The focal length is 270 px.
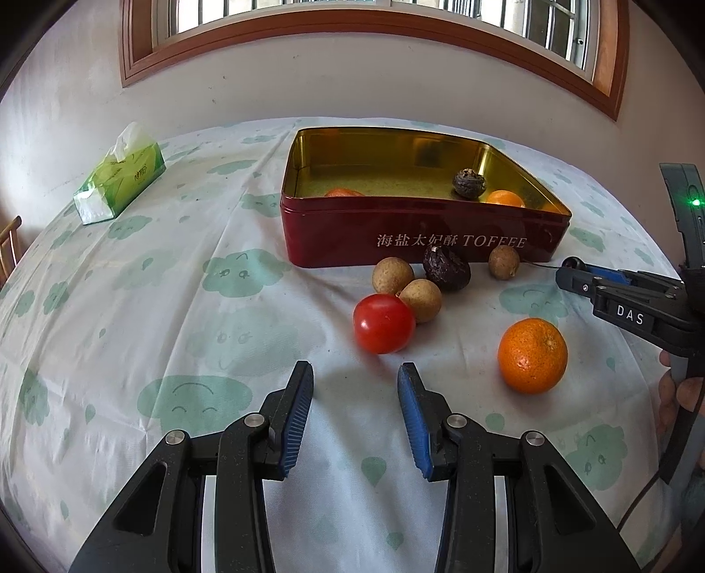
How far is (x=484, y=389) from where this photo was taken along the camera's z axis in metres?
0.126

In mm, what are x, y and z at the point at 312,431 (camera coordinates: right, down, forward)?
(-19, 60, 111)

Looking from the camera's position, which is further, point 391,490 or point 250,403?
point 250,403

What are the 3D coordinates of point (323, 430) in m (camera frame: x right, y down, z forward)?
(-0.014, 0.060, 0.112)

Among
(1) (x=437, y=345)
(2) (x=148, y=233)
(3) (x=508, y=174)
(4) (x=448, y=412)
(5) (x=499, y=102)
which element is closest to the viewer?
(4) (x=448, y=412)

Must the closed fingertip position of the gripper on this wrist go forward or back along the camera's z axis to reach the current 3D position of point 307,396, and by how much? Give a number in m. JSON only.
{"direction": "back", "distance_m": 0.022}

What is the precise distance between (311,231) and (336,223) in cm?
1.6

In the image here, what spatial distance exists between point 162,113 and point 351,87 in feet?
1.810

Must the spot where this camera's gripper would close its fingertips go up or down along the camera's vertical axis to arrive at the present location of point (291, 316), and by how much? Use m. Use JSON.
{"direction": "up", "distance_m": 0.025}

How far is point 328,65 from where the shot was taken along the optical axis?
1.525 ft

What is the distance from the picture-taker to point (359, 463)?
102 mm

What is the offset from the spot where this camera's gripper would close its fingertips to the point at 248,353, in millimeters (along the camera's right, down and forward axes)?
(-57, -5, 5)

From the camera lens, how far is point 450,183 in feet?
0.925

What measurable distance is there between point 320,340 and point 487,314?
0.106 m

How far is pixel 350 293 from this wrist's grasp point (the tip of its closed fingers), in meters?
0.052

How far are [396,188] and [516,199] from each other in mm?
122

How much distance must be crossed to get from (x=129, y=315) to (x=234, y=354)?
0.320 feet

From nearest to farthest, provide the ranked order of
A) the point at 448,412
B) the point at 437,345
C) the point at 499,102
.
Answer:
the point at 448,412
the point at 437,345
the point at 499,102

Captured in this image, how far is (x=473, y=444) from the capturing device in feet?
0.212

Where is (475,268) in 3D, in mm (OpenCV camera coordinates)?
(90, -23, 188)

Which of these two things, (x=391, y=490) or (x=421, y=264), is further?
(x=421, y=264)

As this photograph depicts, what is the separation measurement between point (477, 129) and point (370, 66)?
0.320 metres

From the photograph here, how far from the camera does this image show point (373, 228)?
6.38 inches

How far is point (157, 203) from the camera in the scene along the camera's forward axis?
246 millimetres

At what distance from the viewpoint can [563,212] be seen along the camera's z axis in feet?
0.587

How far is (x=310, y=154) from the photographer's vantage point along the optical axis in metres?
0.275

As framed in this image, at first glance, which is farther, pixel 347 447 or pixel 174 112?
pixel 174 112
